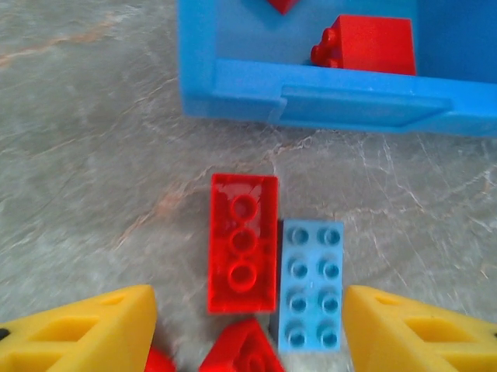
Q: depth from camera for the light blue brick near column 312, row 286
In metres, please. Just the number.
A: 0.150
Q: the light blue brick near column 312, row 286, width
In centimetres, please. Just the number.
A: 3.2
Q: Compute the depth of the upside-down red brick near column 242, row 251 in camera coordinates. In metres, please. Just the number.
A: 0.145
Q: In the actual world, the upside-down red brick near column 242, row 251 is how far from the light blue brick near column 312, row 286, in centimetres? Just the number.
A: 3.9
